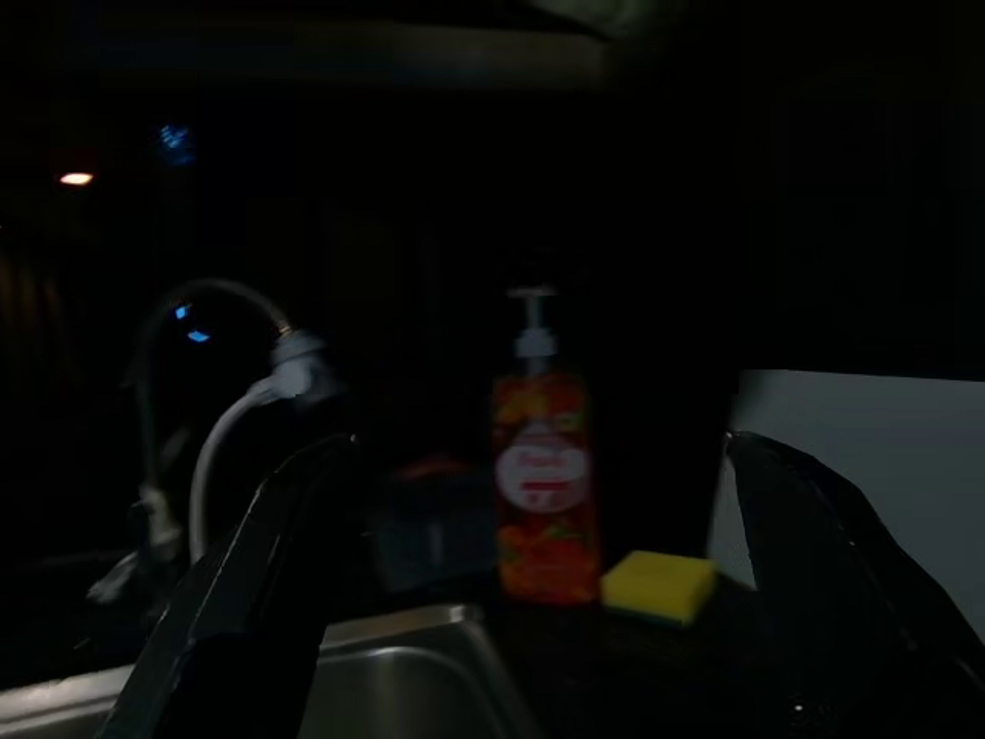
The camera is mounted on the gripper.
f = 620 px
Prompt: How long is the yellow sponge at (661, 585) in actual size? Measure in cm. Return JSON.
Response: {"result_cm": 8.9}

Prompt: How far is the soap bottle at (542, 493) located from the yellow sponge at (661, 585)? Measure in cm. Return JSON.
Response: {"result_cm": 11.7}

